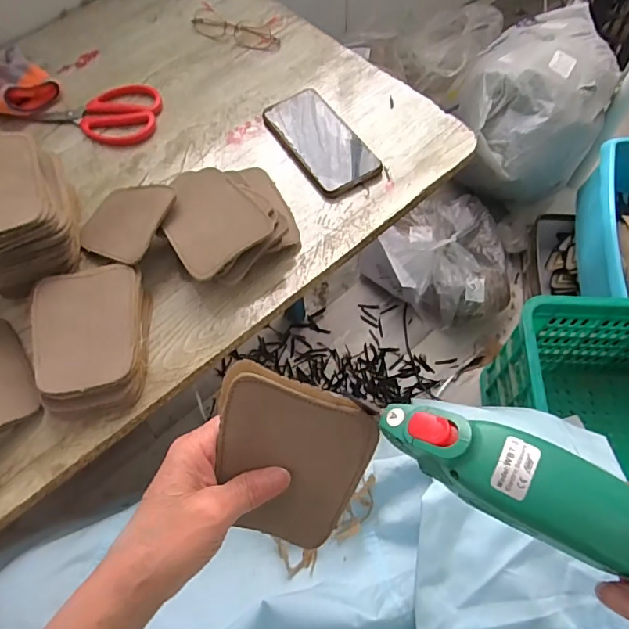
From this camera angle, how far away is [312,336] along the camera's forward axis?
104.8 centimetres

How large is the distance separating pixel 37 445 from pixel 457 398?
0.76 m

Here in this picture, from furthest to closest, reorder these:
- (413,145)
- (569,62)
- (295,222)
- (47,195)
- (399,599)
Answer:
(569,62), (413,145), (295,222), (47,195), (399,599)

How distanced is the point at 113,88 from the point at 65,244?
30.0 centimetres

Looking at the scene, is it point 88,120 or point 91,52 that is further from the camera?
point 91,52

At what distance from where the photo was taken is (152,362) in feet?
1.45

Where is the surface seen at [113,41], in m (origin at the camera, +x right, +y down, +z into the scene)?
(-0.291, -0.395, 0.695)

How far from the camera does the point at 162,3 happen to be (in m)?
0.73

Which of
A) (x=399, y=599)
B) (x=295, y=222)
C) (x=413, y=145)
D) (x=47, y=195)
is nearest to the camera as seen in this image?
(x=399, y=599)

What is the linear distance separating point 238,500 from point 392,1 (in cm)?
129.4

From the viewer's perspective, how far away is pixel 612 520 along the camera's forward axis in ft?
0.70

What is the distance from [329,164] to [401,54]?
0.83 m

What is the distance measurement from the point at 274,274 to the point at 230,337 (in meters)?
0.08

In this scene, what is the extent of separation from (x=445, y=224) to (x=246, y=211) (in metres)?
0.65

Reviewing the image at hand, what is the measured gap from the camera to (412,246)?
0.94 metres

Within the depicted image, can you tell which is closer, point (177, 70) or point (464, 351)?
point (177, 70)

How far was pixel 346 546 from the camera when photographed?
0.47 meters

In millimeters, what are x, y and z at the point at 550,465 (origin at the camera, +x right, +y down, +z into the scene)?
(107, 68, 217)

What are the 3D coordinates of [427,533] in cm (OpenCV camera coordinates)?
(8.7, 17.0, 37.1)

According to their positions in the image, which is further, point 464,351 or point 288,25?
point 464,351

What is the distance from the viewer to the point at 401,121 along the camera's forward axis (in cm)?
58.1

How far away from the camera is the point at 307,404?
270 mm

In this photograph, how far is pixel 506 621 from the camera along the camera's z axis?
345 mm
